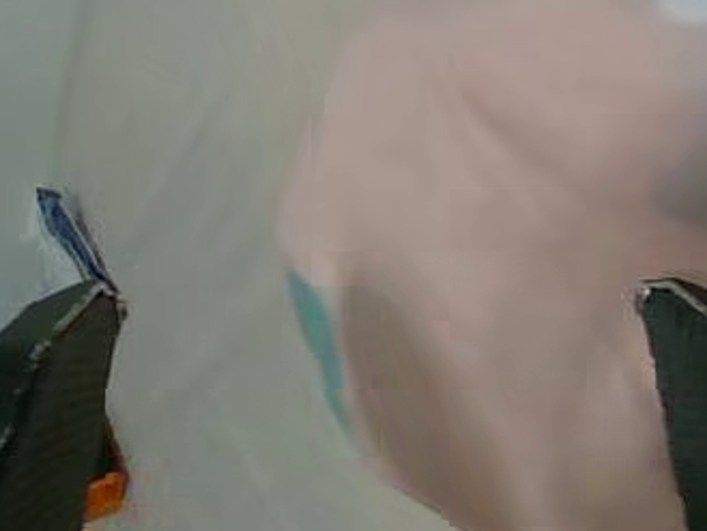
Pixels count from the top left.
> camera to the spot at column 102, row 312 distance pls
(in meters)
0.106 meters.
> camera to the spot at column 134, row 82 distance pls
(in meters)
0.795 meters.
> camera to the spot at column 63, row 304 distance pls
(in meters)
0.100 meters.
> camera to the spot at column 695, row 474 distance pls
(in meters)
0.100 meters.
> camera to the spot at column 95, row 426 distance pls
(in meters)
0.102 meters.
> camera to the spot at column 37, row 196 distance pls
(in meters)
0.972 meters.
